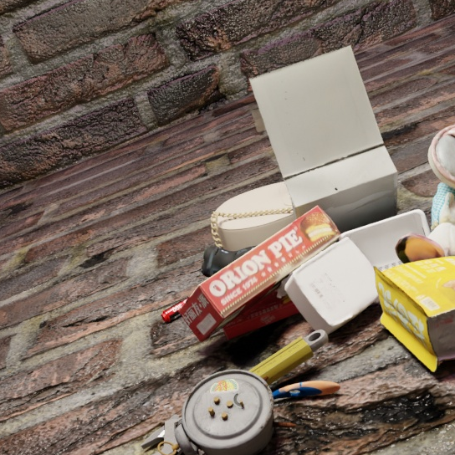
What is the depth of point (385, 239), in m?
1.113
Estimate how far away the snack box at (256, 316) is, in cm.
115.8
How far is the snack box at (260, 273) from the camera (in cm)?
110.5
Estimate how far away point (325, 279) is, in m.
1.016
